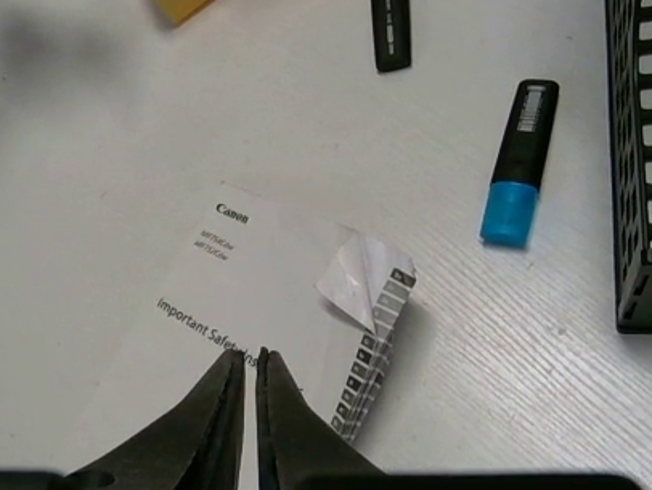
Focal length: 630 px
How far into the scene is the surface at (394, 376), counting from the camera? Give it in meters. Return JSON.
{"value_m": 0.360}

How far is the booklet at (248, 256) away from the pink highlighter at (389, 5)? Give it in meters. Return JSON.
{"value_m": 0.199}

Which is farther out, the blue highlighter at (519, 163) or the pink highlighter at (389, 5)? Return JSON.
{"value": "pink highlighter"}

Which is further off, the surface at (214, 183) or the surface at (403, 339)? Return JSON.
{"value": "surface at (214, 183)"}

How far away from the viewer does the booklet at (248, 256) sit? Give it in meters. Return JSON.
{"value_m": 0.411}

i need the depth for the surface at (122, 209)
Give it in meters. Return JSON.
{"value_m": 0.473}

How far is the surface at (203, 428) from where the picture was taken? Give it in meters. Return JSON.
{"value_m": 0.093}

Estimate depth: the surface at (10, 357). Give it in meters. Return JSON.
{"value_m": 0.451}

